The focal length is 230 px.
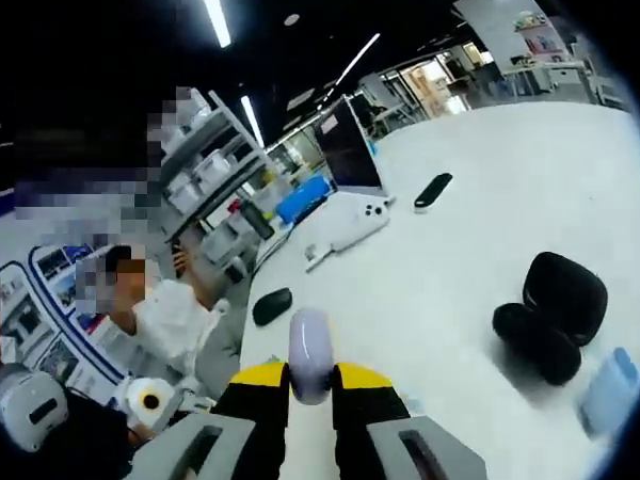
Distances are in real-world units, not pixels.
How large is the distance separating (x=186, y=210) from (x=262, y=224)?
1.471 metres

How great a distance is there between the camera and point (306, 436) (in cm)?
16.7

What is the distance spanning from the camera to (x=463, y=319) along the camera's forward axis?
0.177 meters

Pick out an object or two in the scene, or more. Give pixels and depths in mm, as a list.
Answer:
- pale lilac oval earbud case [309,355]: 95 mm

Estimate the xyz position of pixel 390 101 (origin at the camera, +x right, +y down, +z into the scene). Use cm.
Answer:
(182.3, -358.9, 481.1)

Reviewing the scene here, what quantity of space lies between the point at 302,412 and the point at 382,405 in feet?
0.640

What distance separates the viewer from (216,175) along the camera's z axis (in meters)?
1.812

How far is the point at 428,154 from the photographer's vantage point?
0.600m

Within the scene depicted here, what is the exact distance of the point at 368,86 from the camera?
4767mm

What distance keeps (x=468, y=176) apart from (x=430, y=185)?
8.6 centimetres

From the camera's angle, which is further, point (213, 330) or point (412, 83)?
point (412, 83)

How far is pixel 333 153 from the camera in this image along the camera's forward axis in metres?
0.648

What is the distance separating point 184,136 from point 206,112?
12.24 inches

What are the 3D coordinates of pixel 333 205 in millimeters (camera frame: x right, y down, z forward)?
(42, -109, 703)

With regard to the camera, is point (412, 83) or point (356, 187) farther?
point (412, 83)

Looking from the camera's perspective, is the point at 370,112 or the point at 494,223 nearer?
the point at 494,223

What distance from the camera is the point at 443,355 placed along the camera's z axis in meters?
0.163

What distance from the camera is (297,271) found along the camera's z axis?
0.523 m
